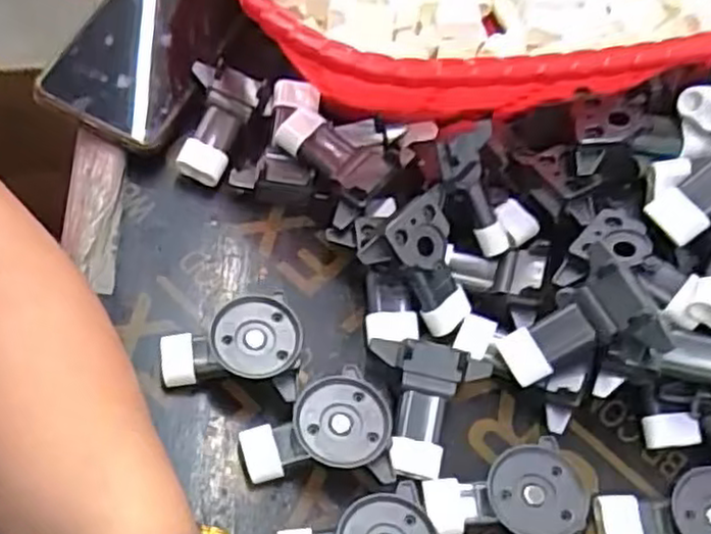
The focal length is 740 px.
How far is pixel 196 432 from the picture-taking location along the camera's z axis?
13.45 inches

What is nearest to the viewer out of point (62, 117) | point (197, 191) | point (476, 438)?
point (476, 438)

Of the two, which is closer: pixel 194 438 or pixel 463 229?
pixel 194 438

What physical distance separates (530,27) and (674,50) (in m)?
0.11

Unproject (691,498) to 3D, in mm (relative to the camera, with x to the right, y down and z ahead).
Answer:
(147, 106, 346)

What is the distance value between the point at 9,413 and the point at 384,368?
0.595ft

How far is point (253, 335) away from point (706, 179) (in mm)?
220

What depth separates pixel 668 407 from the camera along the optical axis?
0.38m

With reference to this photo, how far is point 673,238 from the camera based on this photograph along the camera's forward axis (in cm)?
38.9

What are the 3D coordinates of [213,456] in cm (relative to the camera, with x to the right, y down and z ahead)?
(-6.8, 9.0, 33.5)

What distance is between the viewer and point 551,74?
38.2 cm

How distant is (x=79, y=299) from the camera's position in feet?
1.02

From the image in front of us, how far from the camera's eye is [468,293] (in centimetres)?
40.3

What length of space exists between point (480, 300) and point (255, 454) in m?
0.15

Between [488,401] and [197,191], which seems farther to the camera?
[197,191]

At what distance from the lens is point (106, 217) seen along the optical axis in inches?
15.48

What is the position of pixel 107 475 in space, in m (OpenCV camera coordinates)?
(-0.089, 0.074, 0.245)

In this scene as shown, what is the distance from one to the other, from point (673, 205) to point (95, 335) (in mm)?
274

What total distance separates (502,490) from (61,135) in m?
0.56

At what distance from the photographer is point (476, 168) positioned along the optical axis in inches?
15.51

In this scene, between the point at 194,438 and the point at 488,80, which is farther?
the point at 488,80

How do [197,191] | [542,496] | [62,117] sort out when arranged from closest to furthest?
1. [542,496]
2. [197,191]
3. [62,117]

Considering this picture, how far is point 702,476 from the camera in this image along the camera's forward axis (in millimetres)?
352
